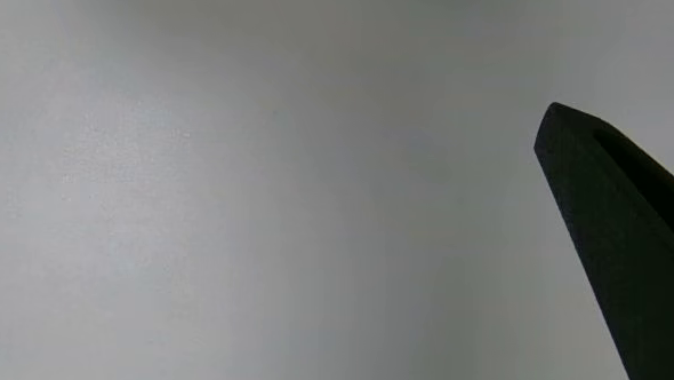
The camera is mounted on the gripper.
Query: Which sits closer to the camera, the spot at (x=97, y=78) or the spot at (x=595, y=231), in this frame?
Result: The spot at (x=595, y=231).
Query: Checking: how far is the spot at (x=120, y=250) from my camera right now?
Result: Approx. 0.247 metres.
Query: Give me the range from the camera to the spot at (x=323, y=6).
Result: Approx. 0.241 metres.
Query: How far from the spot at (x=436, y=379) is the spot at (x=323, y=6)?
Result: Approx. 0.140 metres.
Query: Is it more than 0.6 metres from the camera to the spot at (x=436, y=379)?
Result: No.
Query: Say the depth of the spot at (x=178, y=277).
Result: Approx. 0.254 metres.
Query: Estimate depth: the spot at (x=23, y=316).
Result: Approx. 0.245 metres.
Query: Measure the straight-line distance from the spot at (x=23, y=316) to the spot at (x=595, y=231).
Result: Approx. 0.199 metres.
